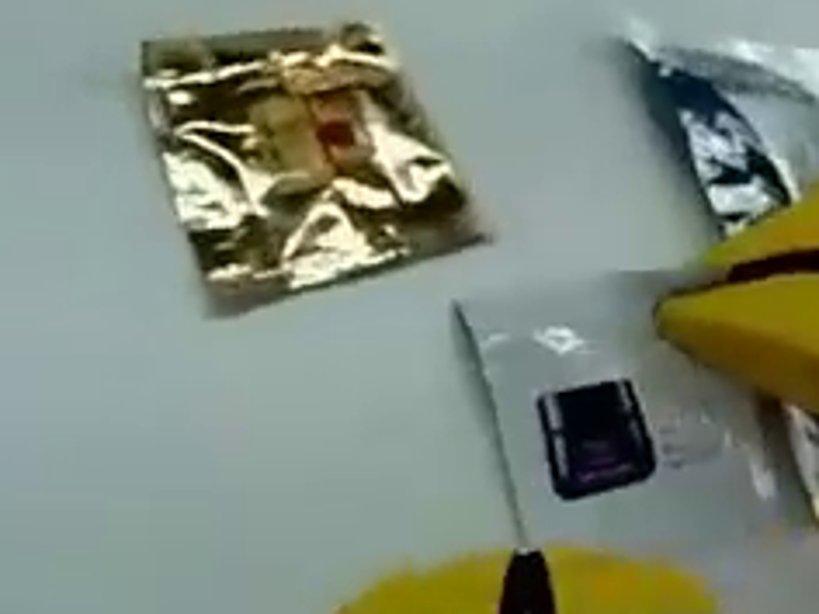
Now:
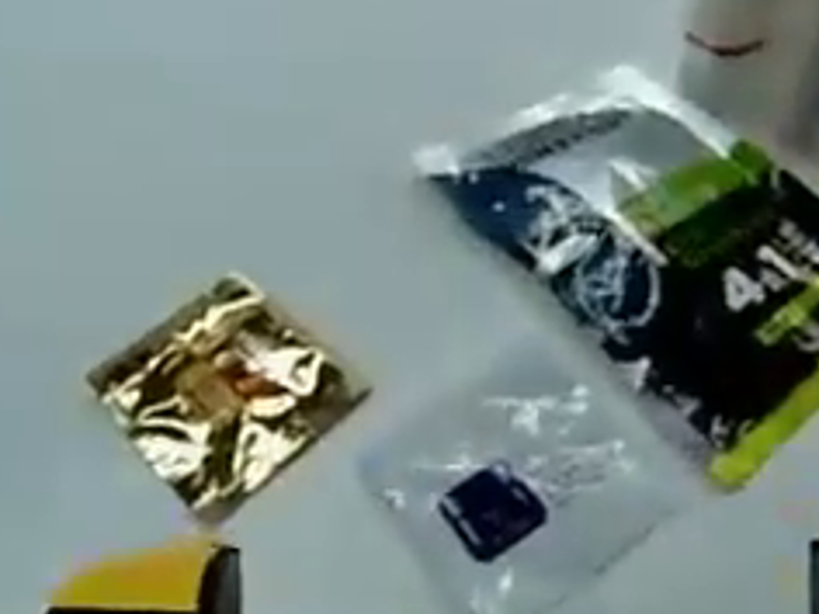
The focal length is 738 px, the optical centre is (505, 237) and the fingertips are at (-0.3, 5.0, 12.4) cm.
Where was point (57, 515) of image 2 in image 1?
[39, 206]
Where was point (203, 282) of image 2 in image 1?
[328, 17]
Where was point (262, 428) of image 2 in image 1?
[344, 216]
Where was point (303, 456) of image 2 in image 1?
[387, 274]
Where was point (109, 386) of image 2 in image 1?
[159, 72]
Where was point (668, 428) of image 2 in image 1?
[783, 435]
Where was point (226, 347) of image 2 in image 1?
[333, 97]
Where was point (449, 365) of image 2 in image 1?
[587, 253]
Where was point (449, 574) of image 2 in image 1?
[524, 495]
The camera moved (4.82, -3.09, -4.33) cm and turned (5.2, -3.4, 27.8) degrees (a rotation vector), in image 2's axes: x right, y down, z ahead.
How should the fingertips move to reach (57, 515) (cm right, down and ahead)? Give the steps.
Match in image 1: (39, 206)
Lens distortion: too large to triangulate
Estimated depth: about 16.7 cm
Right of the camera: about -12.5 cm
Down from the camera: about 7.7 cm
Offset = (right, down, depth) - fingertips = (-12.5, 7.7, 16.7) - (-0.3, 5.0, 12.4) = (-12.2, 2.7, 4.3) cm
Between the fingers? no
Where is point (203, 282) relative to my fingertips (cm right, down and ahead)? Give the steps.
Match in image 1: (328, 17)
Lens distortion: too large to triangulate
Estimated depth: about 22.6 cm
Right of the camera: about -9.9 cm
Down from the camera: about 1.5 cm
Offset = (right, down, depth) - fingertips = (-9.9, 1.5, 22.6) - (-0.3, 5.0, 12.4) = (-9.6, -3.5, 10.2) cm
Between the fingers? no
